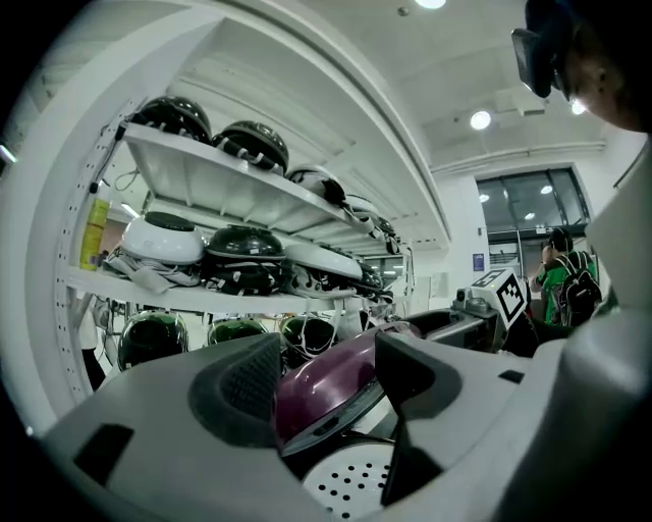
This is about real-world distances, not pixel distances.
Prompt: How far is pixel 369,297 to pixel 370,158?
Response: 1.23 m

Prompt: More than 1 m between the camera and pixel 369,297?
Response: No

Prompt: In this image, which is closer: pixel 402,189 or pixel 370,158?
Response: Pixel 370,158

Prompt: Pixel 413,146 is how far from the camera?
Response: 1.26 m

